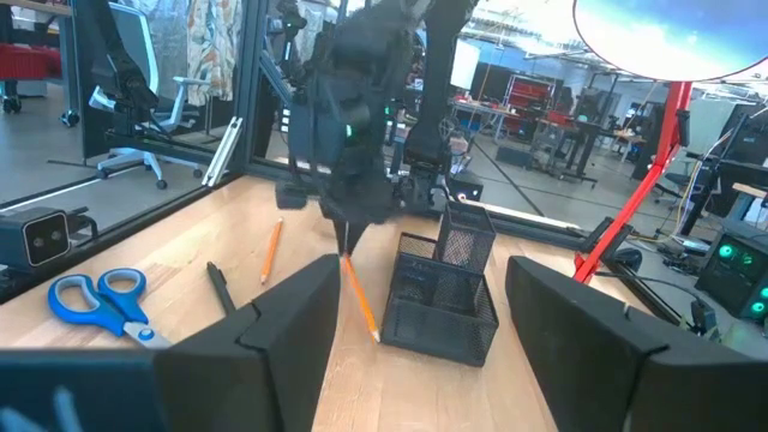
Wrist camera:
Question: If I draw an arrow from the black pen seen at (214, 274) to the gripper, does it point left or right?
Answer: Right.

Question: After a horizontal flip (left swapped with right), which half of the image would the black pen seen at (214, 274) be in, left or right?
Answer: Right.

